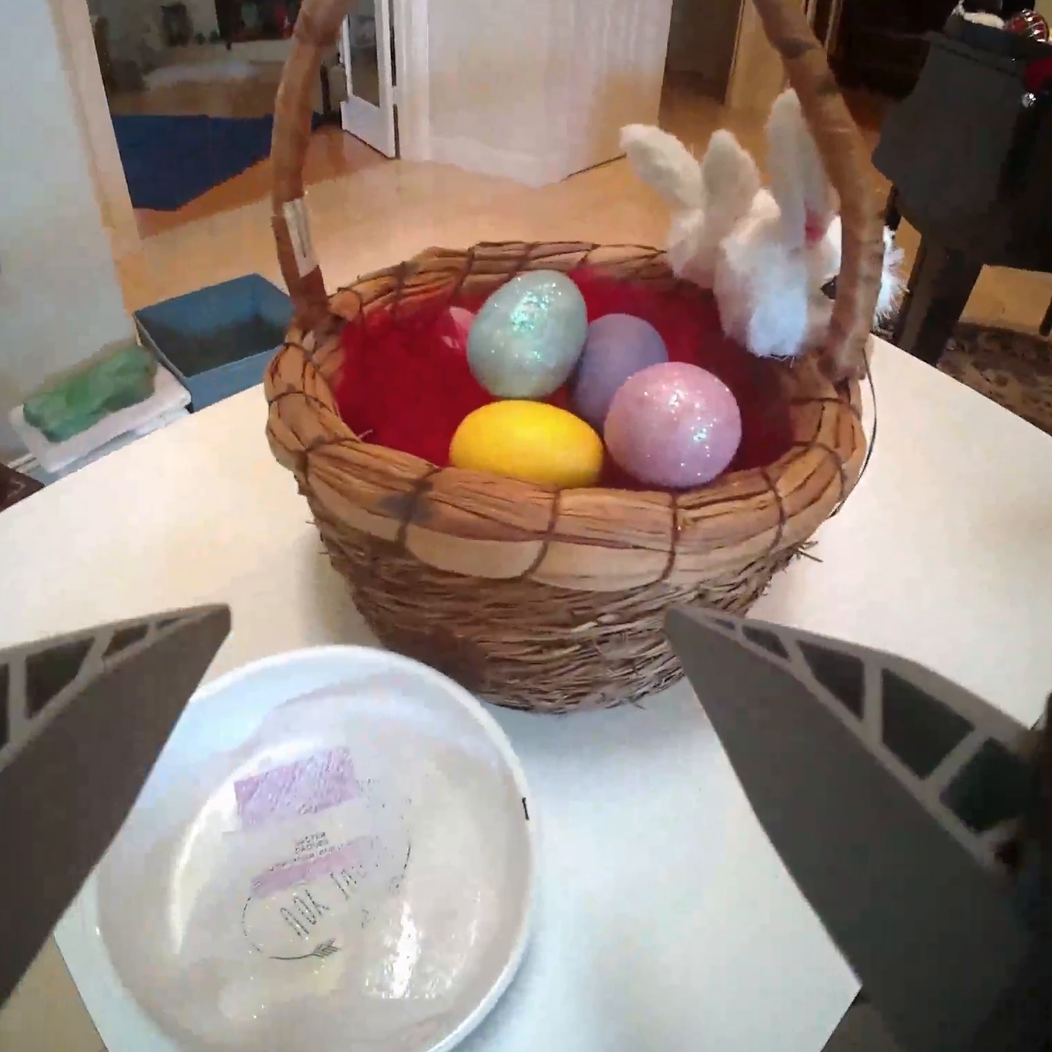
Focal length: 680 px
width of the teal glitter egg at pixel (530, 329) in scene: 4.3 centimetres
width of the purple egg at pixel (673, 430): 4.1 centimetres
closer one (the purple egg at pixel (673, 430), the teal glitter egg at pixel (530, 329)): the purple egg
